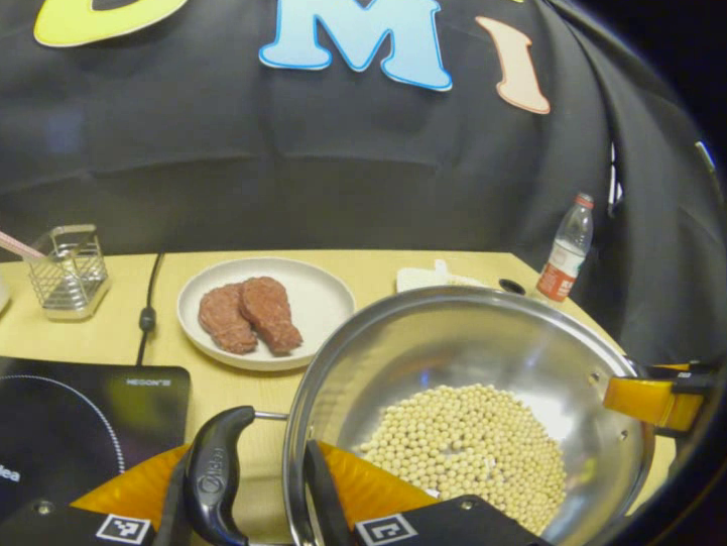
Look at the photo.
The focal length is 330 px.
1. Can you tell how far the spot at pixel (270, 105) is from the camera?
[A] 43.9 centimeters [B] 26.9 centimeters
[A]
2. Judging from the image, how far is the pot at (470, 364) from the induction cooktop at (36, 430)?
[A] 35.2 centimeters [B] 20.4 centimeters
[A]
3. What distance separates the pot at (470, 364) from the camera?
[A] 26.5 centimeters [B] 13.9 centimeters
[A]
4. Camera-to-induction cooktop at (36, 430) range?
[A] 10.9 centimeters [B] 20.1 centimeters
[A]
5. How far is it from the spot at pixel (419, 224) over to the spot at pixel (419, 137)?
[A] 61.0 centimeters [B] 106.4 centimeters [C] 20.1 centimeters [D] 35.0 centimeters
[C]
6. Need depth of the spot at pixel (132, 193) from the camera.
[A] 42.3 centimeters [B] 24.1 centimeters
[A]
